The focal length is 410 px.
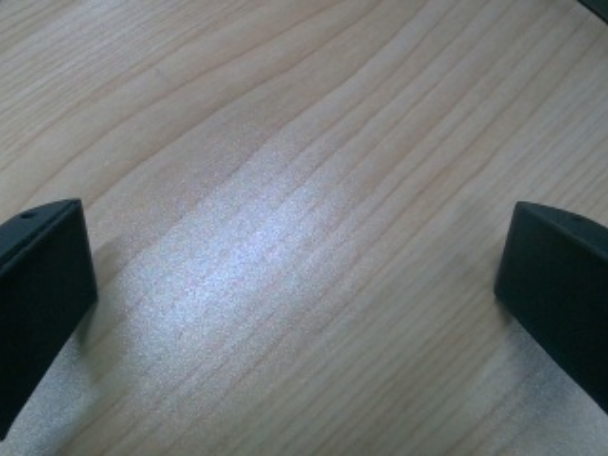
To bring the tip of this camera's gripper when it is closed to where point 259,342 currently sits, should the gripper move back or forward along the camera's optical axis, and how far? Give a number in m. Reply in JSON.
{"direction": "back", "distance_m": 0.023}

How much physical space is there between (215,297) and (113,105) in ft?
0.204

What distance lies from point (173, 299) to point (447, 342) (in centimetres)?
6.2

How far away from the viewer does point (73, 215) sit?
0.243ft

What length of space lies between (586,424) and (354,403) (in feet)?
0.160

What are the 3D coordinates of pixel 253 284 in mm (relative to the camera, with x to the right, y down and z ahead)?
(-12, 13, 95)

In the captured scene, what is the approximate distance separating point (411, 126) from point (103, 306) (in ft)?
0.301

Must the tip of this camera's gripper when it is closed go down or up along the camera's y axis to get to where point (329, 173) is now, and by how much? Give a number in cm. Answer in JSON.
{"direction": "up", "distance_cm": 2.1}

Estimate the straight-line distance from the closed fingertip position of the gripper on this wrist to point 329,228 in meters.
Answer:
0.013

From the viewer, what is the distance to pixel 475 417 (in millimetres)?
89

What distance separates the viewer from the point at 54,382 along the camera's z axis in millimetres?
82

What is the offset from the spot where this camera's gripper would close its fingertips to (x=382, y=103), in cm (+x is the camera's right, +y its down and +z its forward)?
(2.1, -4.2, 0.5)

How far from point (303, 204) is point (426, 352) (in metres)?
0.045

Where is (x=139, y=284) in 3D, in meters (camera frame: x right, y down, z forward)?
(-0.038, 0.013, 0.092)

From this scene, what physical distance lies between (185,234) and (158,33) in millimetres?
67

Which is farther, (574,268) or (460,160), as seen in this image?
(460,160)

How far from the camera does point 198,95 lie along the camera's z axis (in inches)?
4.47

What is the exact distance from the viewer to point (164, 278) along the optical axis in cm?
9.3

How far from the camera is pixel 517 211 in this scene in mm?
84

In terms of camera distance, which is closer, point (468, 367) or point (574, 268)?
point (574, 268)

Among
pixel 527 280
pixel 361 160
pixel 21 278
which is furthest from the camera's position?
pixel 361 160

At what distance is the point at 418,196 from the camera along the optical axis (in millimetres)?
108

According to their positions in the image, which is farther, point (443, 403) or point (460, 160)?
point (460, 160)

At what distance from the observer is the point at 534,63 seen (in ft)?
0.424

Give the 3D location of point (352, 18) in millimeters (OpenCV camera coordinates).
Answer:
(15, -66, 130)

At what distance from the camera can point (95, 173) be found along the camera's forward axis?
0.333 ft

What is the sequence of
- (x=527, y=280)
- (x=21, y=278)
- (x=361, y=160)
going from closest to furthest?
1. (x=21, y=278)
2. (x=527, y=280)
3. (x=361, y=160)
